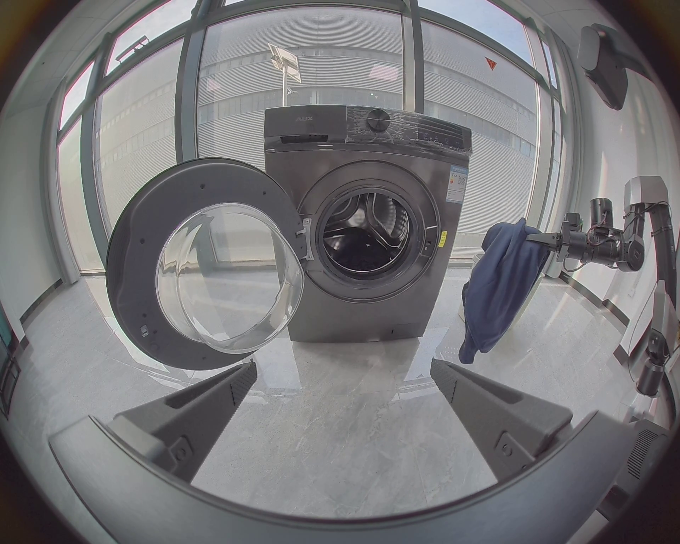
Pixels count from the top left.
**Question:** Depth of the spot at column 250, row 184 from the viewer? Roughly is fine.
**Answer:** 314 millimetres.

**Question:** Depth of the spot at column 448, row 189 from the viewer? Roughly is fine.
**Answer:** 468 millimetres.

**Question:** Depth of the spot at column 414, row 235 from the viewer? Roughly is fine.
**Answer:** 542 millimetres.

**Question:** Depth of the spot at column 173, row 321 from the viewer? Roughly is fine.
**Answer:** 250 millimetres.

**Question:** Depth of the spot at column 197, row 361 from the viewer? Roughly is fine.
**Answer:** 303 millimetres.

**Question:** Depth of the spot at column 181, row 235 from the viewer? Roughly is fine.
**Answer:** 237 millimetres.

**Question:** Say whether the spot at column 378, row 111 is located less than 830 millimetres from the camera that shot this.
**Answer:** Yes.

